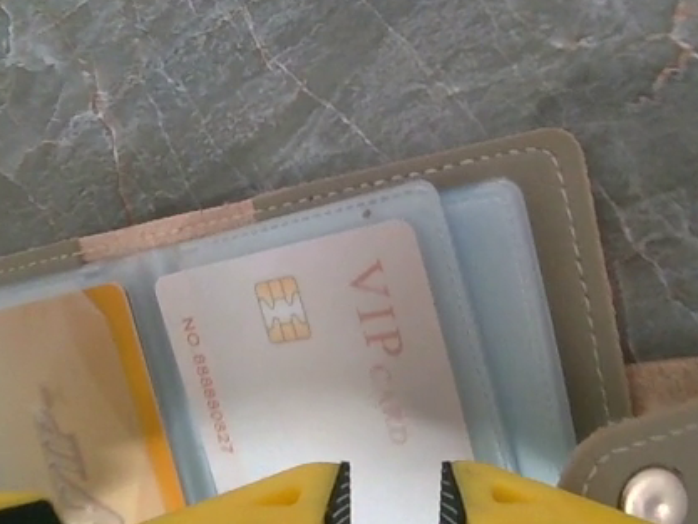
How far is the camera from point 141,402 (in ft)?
0.43

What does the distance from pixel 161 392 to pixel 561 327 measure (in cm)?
7.6

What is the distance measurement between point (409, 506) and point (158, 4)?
0.341 feet

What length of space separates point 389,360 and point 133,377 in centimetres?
5.3

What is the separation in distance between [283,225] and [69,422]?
0.06 m

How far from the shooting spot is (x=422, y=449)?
11.0cm

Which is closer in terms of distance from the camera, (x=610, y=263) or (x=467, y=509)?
(x=467, y=509)

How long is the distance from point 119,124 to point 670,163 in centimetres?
10.4

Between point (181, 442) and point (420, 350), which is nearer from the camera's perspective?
point (420, 350)

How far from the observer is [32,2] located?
0.14 m

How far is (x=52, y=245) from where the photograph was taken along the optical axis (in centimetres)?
14.5

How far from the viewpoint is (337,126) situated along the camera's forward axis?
0.386 feet

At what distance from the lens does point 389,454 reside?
112mm

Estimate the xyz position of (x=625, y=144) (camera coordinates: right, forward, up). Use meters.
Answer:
(0.044, 0.100, 0.019)

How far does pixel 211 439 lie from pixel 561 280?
0.234ft

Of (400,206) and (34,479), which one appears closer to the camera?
(400,206)

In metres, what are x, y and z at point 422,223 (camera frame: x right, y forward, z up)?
(0.012, 0.103, 0.006)

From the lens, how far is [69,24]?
5.32 inches

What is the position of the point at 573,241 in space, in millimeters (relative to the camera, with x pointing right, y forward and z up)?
(36, 103, 3)

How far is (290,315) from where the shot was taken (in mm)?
114

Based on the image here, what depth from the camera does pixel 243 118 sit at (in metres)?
0.12

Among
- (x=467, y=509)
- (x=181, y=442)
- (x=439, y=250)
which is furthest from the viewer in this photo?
(x=181, y=442)

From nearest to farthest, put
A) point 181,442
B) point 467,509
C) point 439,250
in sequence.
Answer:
point 467,509
point 439,250
point 181,442
